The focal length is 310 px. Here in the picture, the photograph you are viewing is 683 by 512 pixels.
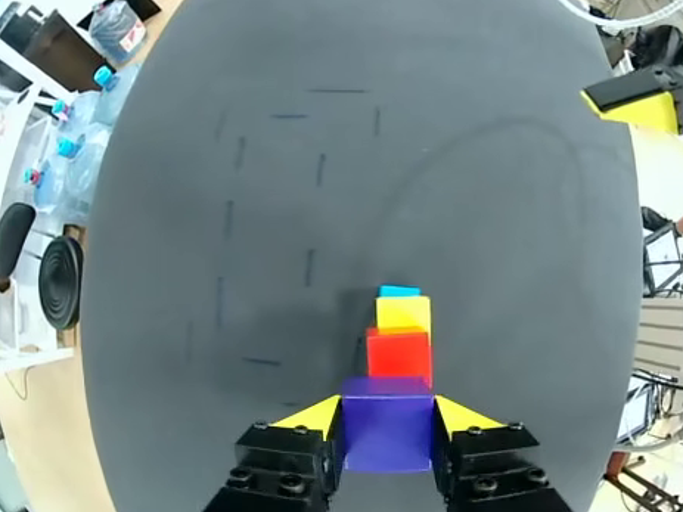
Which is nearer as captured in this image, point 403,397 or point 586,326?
point 403,397

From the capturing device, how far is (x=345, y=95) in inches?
11.32

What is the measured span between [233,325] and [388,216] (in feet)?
0.562

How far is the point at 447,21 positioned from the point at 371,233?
0.301 m

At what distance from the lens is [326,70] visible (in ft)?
0.962

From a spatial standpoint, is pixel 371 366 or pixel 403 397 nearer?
pixel 403 397

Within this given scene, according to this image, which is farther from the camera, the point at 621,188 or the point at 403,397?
the point at 621,188

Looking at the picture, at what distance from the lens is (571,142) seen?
0.879 ft

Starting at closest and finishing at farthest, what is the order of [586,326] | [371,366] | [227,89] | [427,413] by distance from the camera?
1. [427,413]
2. [371,366]
3. [586,326]
4. [227,89]

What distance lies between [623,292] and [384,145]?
0.315 meters

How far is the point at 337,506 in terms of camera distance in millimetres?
241

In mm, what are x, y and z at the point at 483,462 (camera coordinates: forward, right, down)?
(54, 31, 48)

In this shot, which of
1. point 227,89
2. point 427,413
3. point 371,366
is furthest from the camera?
point 227,89

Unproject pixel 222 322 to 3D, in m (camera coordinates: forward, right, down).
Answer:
(0.270, -0.113, 0.059)

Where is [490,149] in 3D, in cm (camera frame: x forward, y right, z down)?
(27.2, 14.4, -11.0)

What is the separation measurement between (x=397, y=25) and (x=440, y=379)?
0.396m

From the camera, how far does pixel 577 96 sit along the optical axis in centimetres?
27.5

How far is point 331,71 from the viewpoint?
0.293 metres

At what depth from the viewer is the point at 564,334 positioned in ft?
0.804

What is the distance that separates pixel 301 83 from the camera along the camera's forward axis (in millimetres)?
293

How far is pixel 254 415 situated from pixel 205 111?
0.319 metres

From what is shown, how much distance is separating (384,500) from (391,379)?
8.90 inches

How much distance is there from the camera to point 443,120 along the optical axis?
10.95 inches
